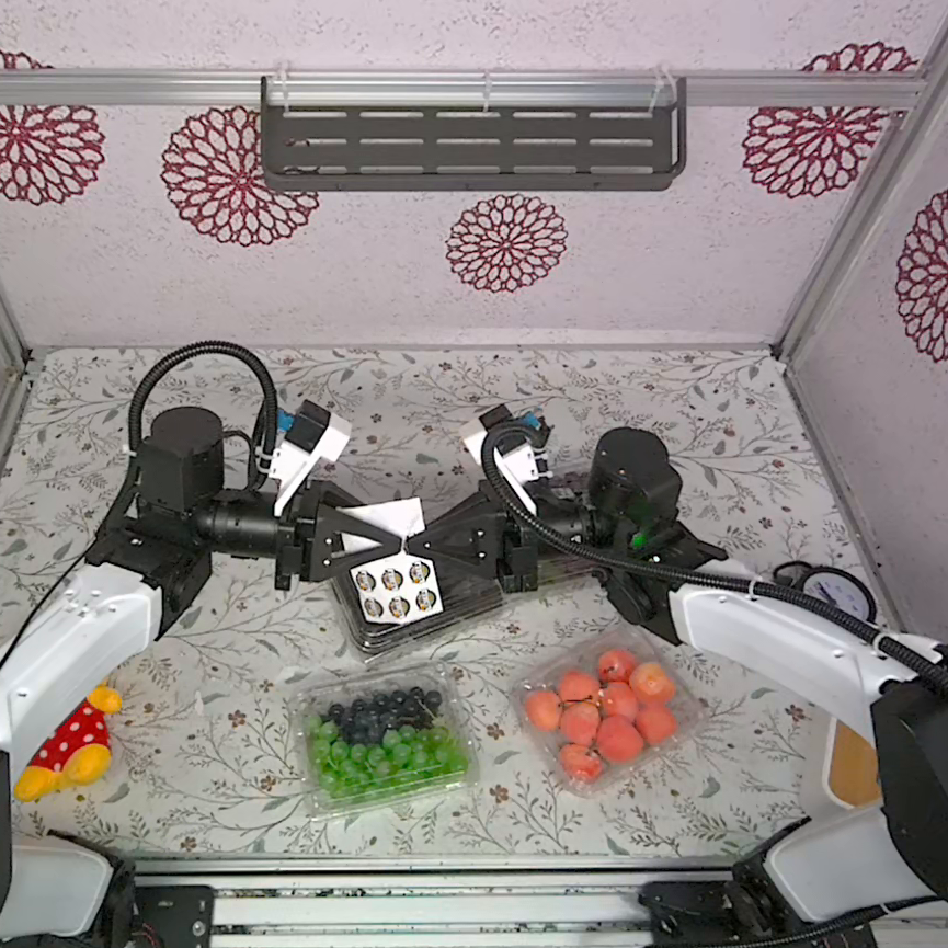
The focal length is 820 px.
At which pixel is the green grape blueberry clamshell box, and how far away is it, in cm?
(377, 742), 82.4 cm
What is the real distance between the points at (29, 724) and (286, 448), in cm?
27.0
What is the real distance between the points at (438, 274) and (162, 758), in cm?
73.5
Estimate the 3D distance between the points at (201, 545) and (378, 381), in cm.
59.1
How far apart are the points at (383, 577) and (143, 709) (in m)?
0.360
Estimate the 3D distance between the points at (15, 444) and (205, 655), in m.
0.438
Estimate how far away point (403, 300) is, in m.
1.221
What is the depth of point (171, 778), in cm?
84.5
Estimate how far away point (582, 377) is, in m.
1.213
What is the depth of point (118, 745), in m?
0.868
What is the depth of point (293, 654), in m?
0.933
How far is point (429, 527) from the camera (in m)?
0.695
